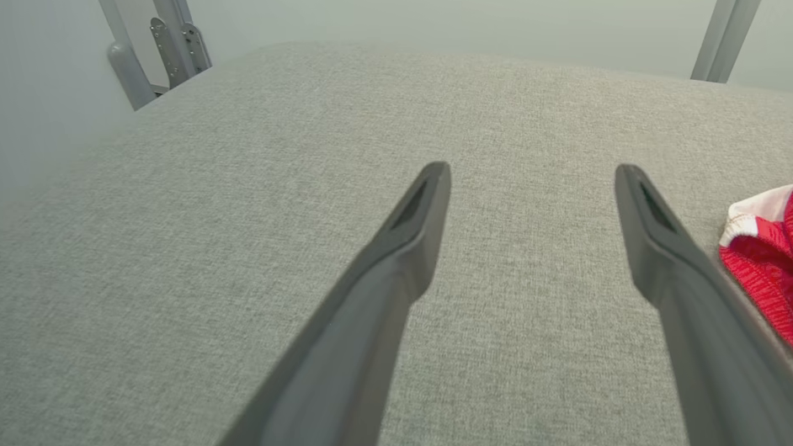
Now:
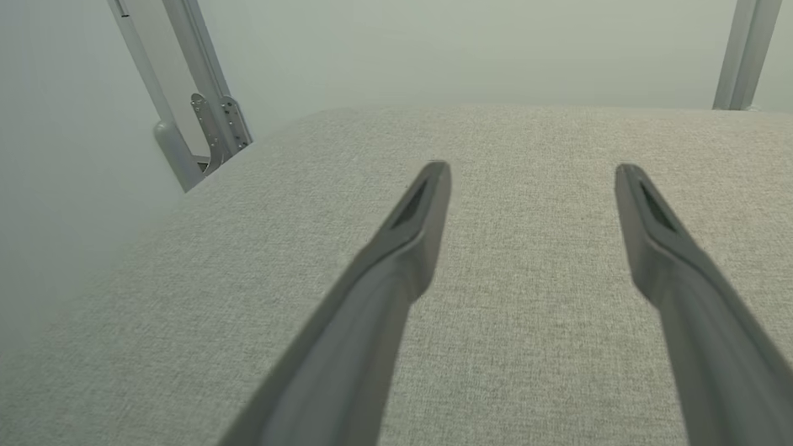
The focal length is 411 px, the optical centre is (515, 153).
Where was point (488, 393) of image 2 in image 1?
[430, 322]
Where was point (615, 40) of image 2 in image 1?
[600, 3]
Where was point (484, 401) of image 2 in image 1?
[425, 330]
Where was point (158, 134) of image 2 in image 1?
[112, 56]
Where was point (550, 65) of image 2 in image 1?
[533, 22]
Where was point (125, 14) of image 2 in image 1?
out of view
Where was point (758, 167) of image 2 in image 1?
[725, 134]
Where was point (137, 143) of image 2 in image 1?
[88, 64]
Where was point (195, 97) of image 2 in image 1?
[155, 21]
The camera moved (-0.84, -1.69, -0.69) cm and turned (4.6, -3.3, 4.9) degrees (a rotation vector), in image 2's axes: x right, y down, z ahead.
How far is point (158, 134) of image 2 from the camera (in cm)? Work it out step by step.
In image 1: (112, 56)
Lens distortion: too large to triangulate
Depth by eye ≈ 71.0 cm
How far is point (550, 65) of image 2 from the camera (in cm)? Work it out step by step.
In image 1: (533, 22)
Lens distortion: small
Corrected for the turn = (533, 22) rotated by (-4.6, 3.3, -4.9) degrees = (546, 55)
Disparity in y = 55 − 65 = -10 px
Pixels from centre = 55 − 153 = -98 px
Depth = (focal length × move down − pixels from centre × move ahead) ÷ disparity = (411 × (-1.69) − (-98) × (-0.69)) ÷ (-10) = (-694.59 − 67.62) ÷ (-10) = -762.21 ÷ (-10) = 76.2 cm
